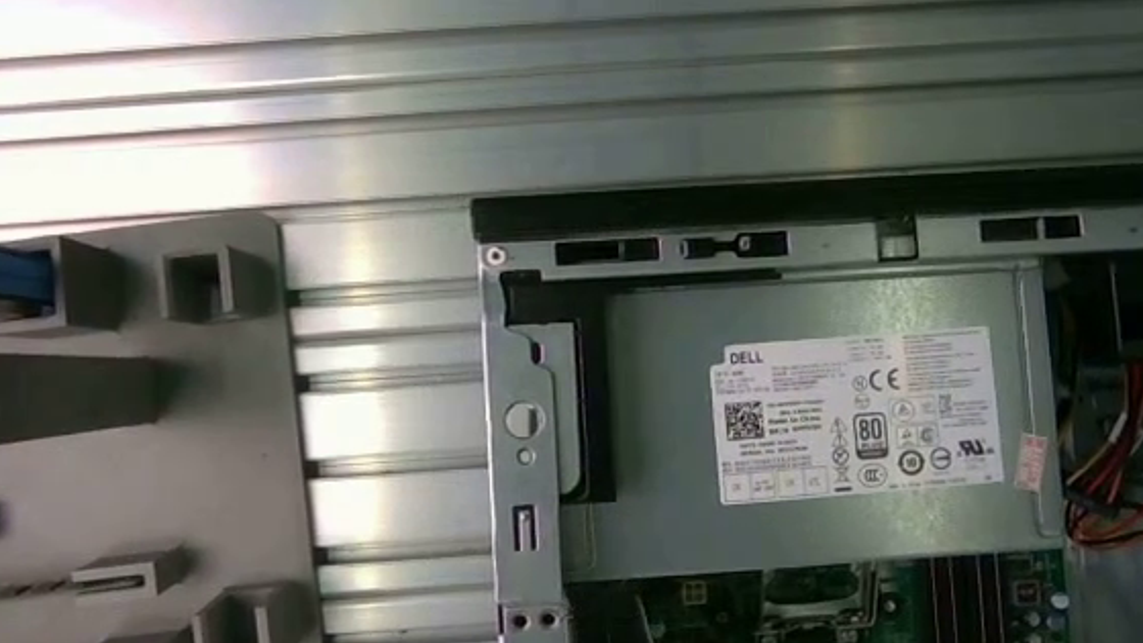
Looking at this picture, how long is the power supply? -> 11.9 cm
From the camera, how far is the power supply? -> 21.7 cm
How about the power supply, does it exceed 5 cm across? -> yes
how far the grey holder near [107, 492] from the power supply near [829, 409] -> 31.6 cm
